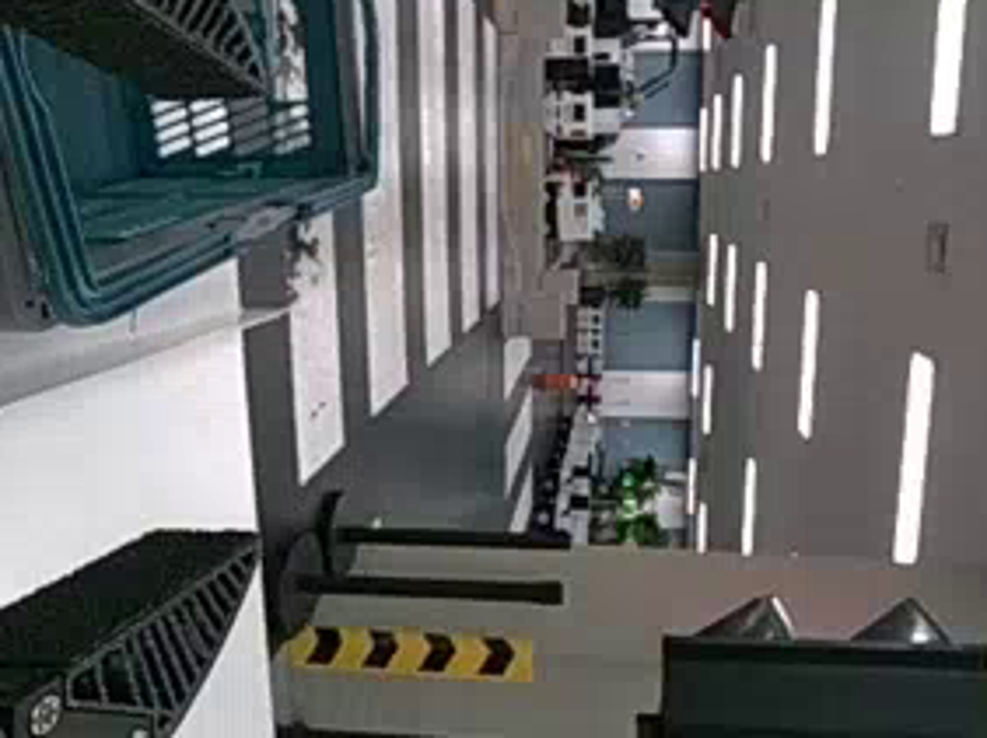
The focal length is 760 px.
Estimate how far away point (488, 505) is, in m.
6.189
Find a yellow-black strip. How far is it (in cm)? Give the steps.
Location: (327, 648)
Endpoints: (285, 647), (533, 661)
Apparent span = sqrt((533 - 285)^2 + (661 - 647)^2) = 248 px
True span: about 81.4 cm
Distance from the camera = focal length * true span / apparent span = 760 * 81.4 / 248 = 249.5 cm
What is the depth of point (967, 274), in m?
3.583
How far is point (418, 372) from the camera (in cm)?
401.7
